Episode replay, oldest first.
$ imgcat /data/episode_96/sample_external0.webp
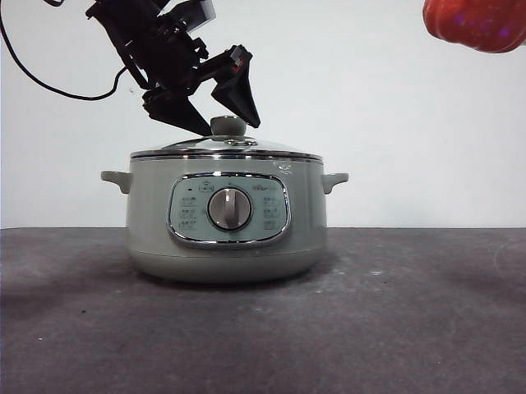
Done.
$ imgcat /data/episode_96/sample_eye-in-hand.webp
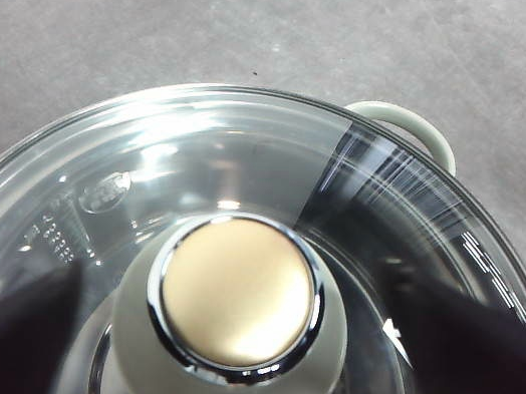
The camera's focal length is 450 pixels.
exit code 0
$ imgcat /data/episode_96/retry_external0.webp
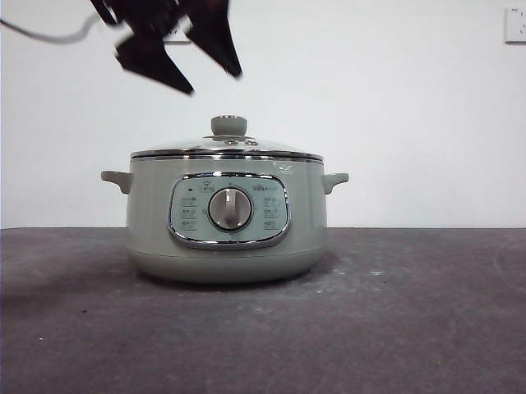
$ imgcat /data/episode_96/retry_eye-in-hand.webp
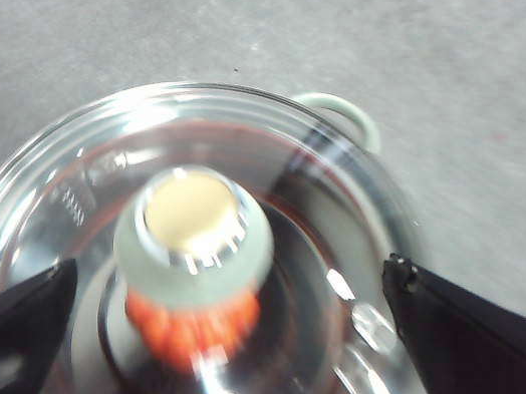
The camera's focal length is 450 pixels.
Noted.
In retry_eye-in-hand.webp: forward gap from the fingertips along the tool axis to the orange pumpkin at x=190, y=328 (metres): 0.094
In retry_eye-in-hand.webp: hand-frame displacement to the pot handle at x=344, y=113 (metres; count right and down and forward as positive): 0.075, -0.006, 0.186
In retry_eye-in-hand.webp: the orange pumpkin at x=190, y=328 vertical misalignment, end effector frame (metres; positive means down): 0.095
